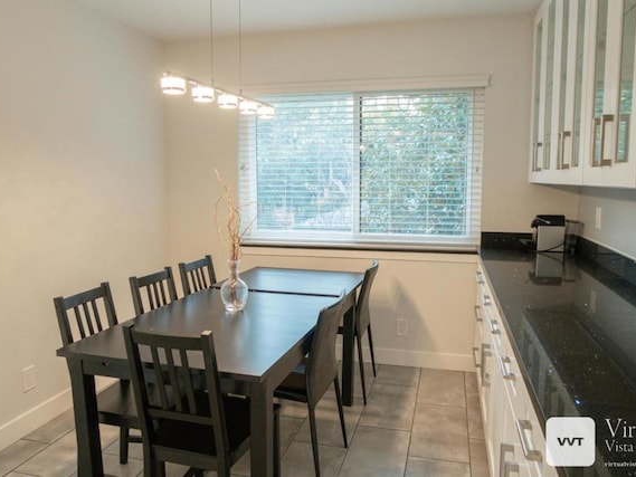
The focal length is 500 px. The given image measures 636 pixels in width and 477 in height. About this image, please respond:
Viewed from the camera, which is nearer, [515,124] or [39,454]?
[39,454]

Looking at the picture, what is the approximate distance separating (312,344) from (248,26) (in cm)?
247

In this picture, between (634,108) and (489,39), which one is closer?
(634,108)

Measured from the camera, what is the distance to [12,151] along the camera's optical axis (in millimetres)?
2669

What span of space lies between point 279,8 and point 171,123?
1.36 metres

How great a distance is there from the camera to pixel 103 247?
338 cm

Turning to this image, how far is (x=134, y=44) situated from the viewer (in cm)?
365

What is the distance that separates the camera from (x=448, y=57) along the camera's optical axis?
3.45 m

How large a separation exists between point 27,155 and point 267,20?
5.77 ft

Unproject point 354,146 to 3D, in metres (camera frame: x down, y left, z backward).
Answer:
(-0.68, -0.28, -3.73)

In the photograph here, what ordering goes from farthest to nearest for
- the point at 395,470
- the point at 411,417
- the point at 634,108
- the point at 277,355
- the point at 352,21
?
the point at 352,21 → the point at 411,417 → the point at 395,470 → the point at 277,355 → the point at 634,108

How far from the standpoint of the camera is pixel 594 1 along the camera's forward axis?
1.86 meters

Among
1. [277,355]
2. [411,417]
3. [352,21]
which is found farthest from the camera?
[352,21]

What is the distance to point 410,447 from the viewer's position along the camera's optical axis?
2.59 meters

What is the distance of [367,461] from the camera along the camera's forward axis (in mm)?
2466

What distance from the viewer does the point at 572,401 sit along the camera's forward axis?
108 centimetres

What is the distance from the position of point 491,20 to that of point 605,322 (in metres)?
2.40

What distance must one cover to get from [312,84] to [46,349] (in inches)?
97.3

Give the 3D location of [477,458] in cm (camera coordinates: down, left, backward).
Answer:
(109, -79, -247)

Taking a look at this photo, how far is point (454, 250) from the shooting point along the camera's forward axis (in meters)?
3.53

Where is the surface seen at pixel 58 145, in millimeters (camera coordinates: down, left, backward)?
(-548, 1533, -2984)

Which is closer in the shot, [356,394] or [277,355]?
[277,355]

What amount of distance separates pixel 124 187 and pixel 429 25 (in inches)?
95.3
